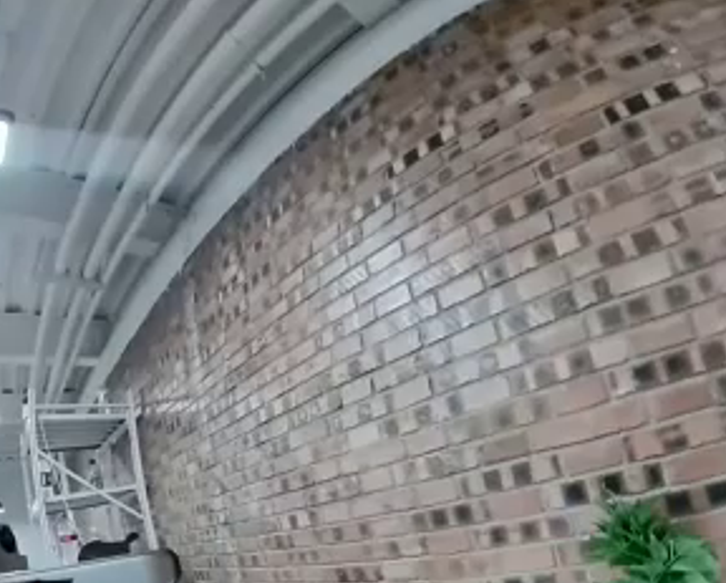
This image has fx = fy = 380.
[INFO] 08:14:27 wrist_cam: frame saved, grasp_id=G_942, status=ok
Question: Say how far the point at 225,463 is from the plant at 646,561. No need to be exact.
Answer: ~1.5m.

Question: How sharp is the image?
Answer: Soft and somewhat blurry.

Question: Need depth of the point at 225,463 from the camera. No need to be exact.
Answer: ~1.4m.

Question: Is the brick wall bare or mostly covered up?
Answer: The brick wall is mostly bare.

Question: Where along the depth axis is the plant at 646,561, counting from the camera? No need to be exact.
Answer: ~0.3m.

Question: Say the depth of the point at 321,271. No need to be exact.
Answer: ~1.2m.

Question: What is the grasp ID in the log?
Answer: The grasp ID is G_942.

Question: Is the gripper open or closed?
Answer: The gripper can't be seen clearly in this photo, so it's not possible to tell.

